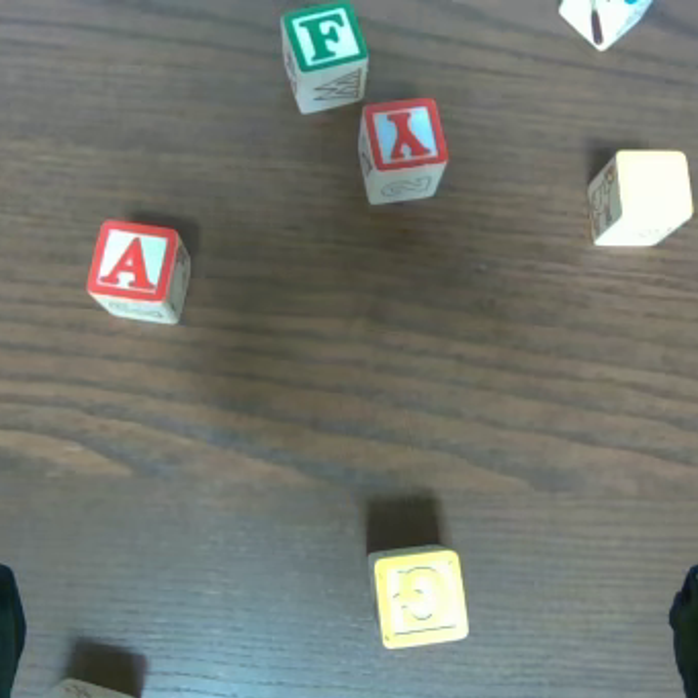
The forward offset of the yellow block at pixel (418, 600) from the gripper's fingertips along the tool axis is 10.1 centimeters.
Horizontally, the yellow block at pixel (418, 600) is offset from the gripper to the right.
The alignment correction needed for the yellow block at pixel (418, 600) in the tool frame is 2.7 centimeters to the right and 10.1 centimeters down.
